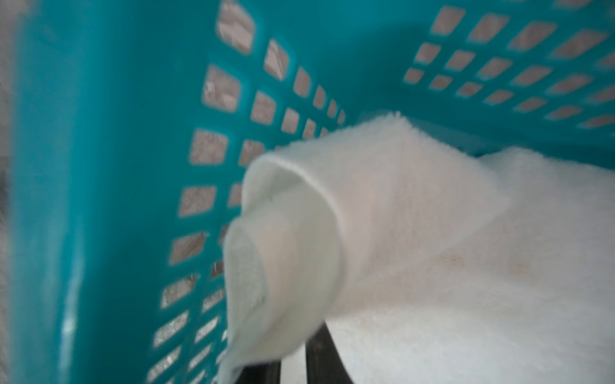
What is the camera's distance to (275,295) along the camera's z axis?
8.8cm

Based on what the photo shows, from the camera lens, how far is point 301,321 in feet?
0.271
